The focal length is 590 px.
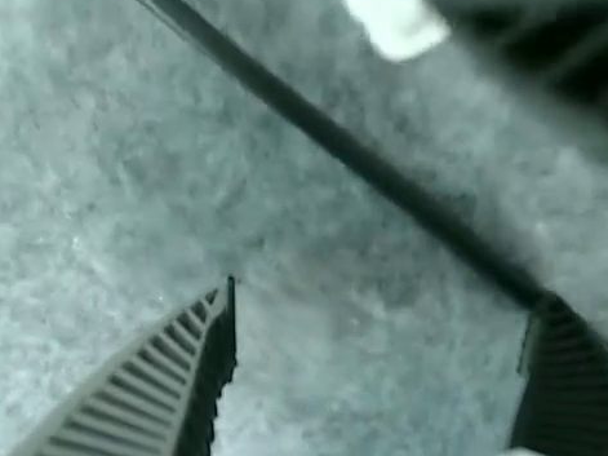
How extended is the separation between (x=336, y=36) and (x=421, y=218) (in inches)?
1.36

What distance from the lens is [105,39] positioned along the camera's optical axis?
0.099 m

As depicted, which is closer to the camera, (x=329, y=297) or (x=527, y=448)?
(x=527, y=448)

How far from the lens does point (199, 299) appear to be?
112 mm

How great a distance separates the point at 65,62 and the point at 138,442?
6.4 centimetres

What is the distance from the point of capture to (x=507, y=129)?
9.9 centimetres

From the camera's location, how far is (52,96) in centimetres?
10.3

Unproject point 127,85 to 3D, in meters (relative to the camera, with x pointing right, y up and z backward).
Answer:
(-0.031, 0.025, -0.101)

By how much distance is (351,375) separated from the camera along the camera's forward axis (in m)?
0.116

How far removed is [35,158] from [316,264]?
0.182 ft

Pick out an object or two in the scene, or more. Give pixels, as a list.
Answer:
- black cable (322,136)

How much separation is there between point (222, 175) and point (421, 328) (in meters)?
0.047

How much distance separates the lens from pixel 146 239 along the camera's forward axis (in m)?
0.111

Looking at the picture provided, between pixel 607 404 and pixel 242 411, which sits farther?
pixel 242 411

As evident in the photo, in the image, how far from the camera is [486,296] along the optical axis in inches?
4.32

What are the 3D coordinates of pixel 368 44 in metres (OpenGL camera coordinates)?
(0.011, 0.030, -0.096)

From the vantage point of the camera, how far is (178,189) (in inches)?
4.21
